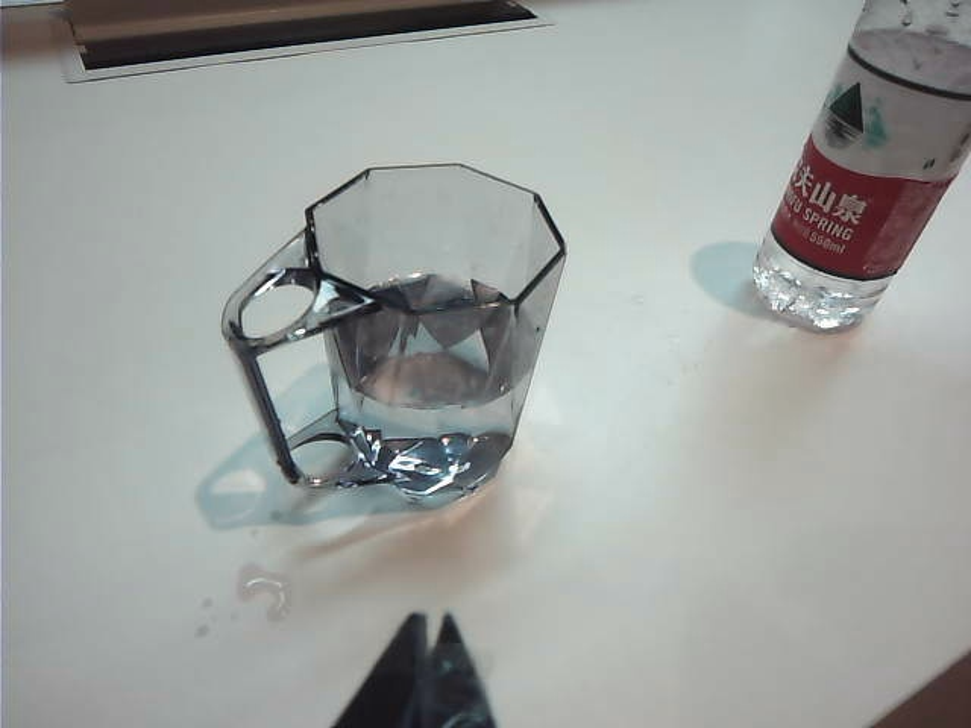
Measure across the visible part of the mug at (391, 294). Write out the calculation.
Physical size ≈ 12.2 cm
Edge pixels: (337, 487), (428, 166)
Size in the image = √((428 − 337)² + (487 − 166)²) = 334 px
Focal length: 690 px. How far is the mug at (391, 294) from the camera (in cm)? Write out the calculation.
Distance = focal length × physical size / size in the image = 690 × 12.2 / 334 = 25.2 cm
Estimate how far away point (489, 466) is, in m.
0.264
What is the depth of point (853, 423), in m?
0.312
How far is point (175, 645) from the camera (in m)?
0.218
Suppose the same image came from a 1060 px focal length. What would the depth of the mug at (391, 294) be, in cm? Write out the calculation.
Distance = focal length × physical size / size in the image = 1060 × 12.2 / 334 = 38.7 cm
